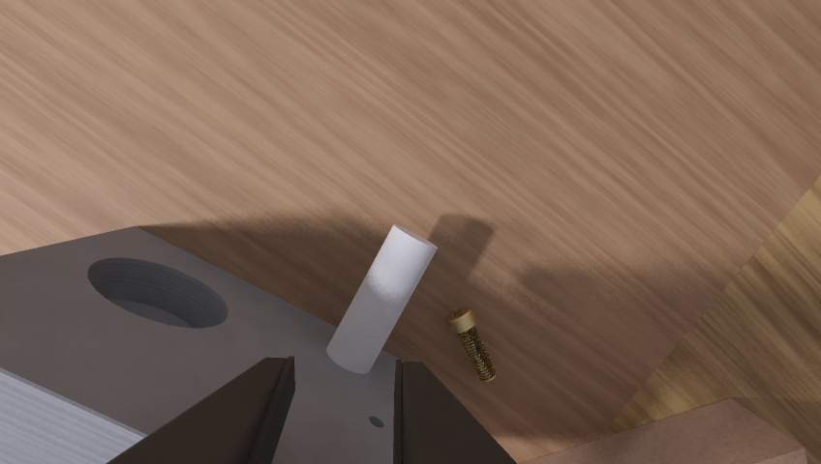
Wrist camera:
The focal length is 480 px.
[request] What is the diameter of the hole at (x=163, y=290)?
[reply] 43 millimeters
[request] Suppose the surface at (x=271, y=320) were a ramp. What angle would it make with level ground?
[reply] 90 degrees
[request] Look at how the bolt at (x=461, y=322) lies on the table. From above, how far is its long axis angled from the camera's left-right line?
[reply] 64 degrees
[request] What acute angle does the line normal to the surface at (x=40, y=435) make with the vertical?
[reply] 0 degrees
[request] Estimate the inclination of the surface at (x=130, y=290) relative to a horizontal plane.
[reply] 44 degrees
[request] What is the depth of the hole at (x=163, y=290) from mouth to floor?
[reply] 16 millimeters
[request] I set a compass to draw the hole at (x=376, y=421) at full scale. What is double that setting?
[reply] 5 millimeters
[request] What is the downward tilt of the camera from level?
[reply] 82 degrees
